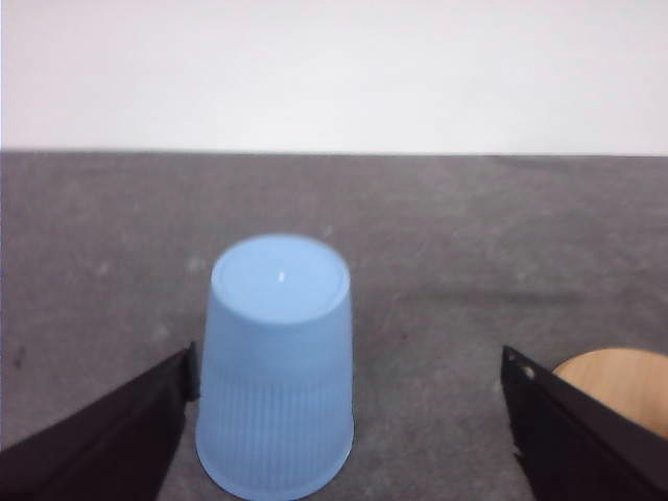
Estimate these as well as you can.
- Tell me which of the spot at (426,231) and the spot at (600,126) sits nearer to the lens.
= spot at (426,231)
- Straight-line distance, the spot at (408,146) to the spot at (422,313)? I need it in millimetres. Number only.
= 274
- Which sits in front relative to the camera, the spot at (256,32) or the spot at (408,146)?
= spot at (256,32)
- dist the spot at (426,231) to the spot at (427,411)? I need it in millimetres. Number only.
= 193
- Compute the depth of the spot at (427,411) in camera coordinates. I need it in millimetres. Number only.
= 278
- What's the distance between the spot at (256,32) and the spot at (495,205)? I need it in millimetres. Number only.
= 291
